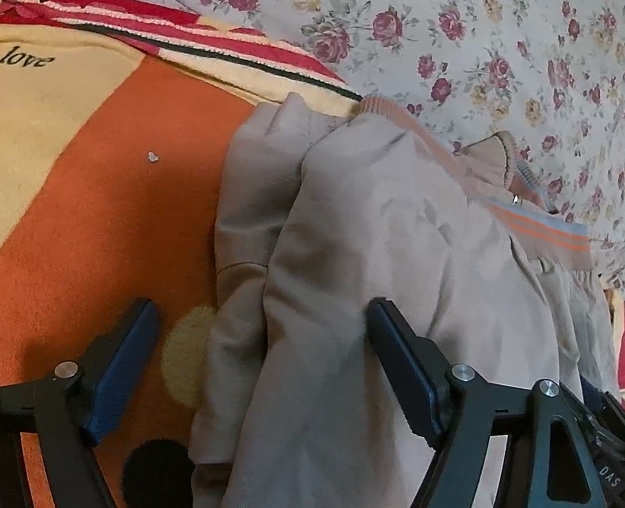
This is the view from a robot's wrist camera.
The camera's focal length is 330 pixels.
closer one? the spot at (491, 258) / the spot at (81, 397)

the spot at (81, 397)

Distance of the spot at (104, 120) from the lens? Report lengths in m.

0.132 metres

If I drew a straight line from the spot at (214, 323) to the spot at (104, 120), how long would it be? Report lengths in m.

0.118 metres

what is distance between the spot at (415, 51) and the spot at (234, 335)
Report lengths in m.

0.242 metres

How far is the spot at (415, 51) from me, looking through this camera? Report lengths in m.

0.217 metres

Tell me whether the spot at (234, 335) is closer to the camera than the spot at (64, 388). True or false?

false

Where along the depth axis is the spot at (214, 323), counting from the camera? Report lengths in m.

0.104 metres

